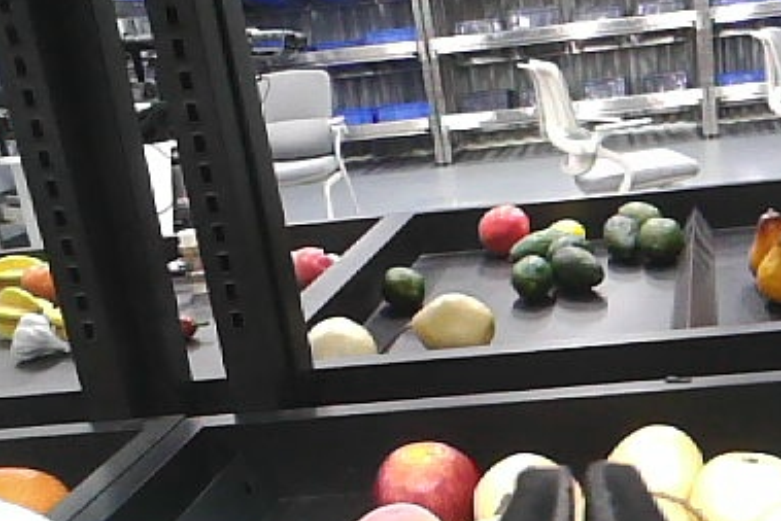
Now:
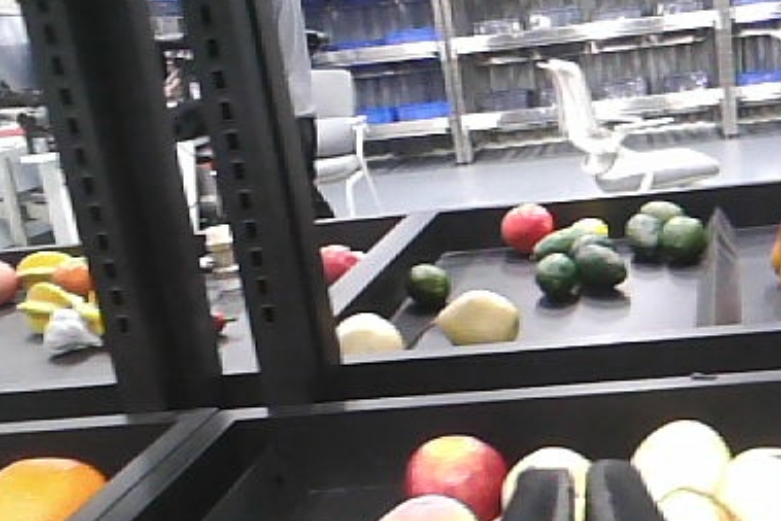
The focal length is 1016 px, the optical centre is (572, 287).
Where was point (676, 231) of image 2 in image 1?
[654, 232]
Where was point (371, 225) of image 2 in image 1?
[346, 227]
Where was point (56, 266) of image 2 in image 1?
[25, 270]
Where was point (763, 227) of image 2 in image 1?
[740, 228]
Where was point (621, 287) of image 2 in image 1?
[597, 289]
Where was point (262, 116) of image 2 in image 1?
[230, 117]
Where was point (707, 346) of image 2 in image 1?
[682, 349]
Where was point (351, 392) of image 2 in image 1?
[322, 397]
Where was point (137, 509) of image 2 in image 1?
[99, 520]
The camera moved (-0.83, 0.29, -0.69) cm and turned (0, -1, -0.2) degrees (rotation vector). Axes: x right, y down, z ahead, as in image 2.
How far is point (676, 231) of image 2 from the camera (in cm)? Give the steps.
Same point in image 1: (654, 232)
Lens distortion: small
Without the rotation = (654, 232) rotated by (0, 1, 0.2) degrees = (672, 232)
Disparity in x = 672 - 676 = -4 px, too small to triangulate
Depth: about 142.8 cm
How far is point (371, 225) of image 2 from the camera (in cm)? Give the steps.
Same point in image 1: (346, 227)
Lens distortion: small
Without the rotation = (346, 227) rotated by (0, 1, 0.2) degrees = (365, 226)
Disparity in x = 365 - 371 = -6 px, too small to triangulate
Depth: about 163.8 cm
